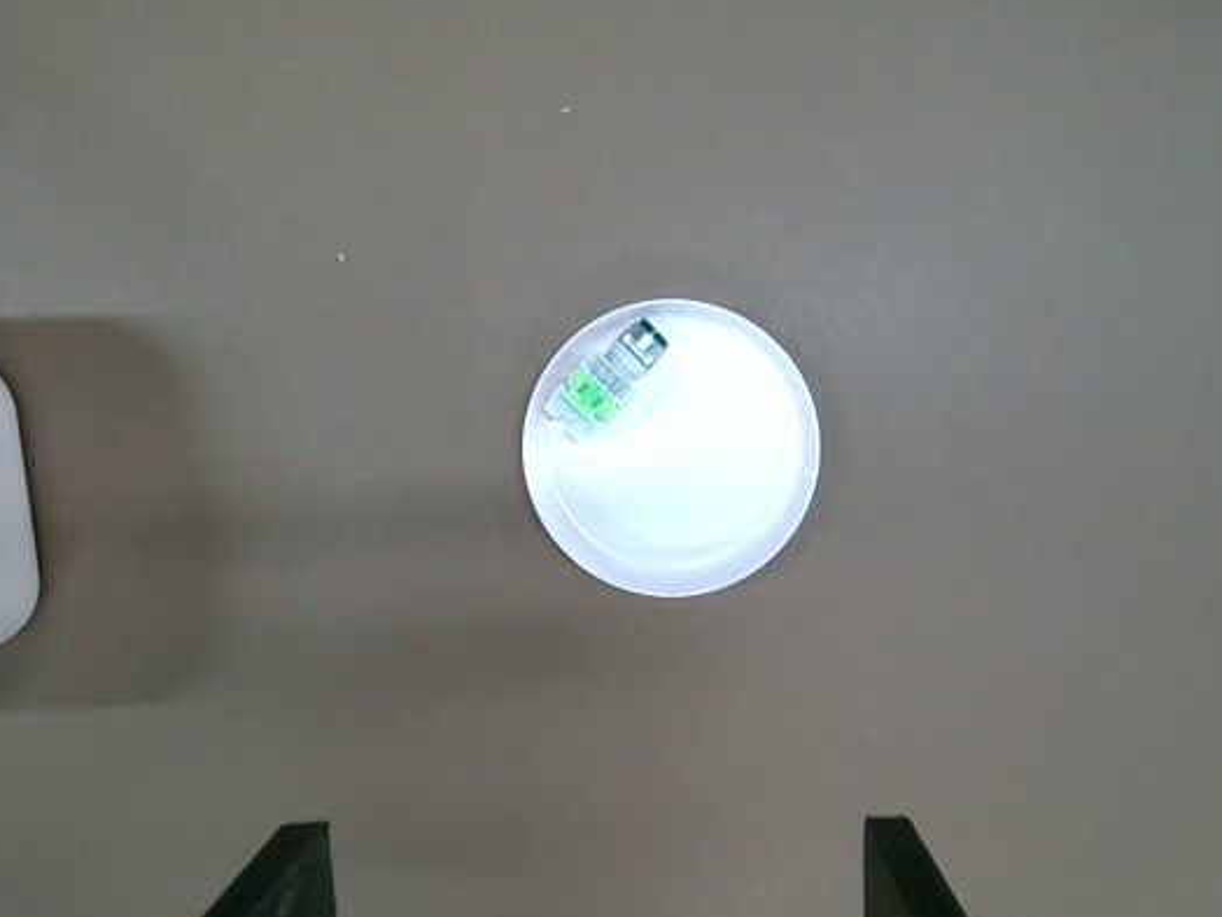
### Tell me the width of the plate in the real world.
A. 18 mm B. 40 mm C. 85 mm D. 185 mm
D

